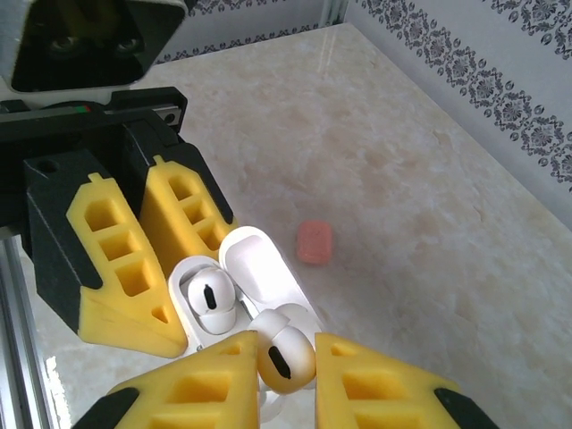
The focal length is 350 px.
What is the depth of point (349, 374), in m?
0.070
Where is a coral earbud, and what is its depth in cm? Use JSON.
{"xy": [287, 359], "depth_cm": 8.3}
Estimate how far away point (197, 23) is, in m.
0.675
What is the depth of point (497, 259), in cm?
49.1
